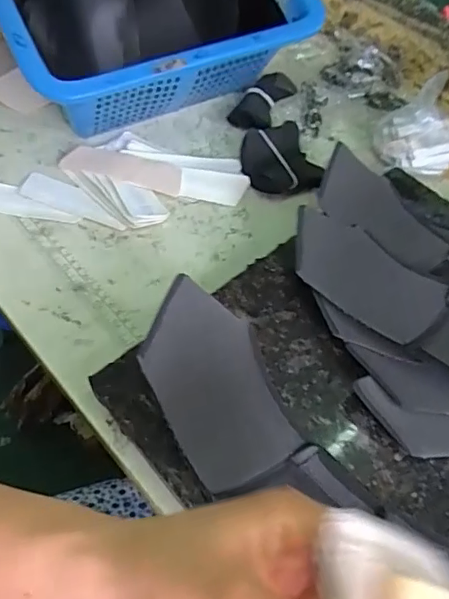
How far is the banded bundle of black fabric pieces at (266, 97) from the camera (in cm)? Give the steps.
Edge pixels: (283, 73), (241, 129)
Real size ≈ 7.8 cm
Apparent size = √((283 − 241)² + (129 − 73)²) = 70 px
Focal length ≈ 520 px
Distance from the camera = focal length × real size ÷ apparent size = 520 × 7.8 ÷ 70 = 57.9 cm
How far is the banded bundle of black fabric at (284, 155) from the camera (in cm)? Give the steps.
Edge pixels: (241, 169), (323, 169)
Real size ≈ 8.2 cm
Apparent size = 323 − 241 = 82 px
Distance from the camera = focal length × real size ÷ apparent size = 520 × 8.2 ÷ 82 = 52.0 cm
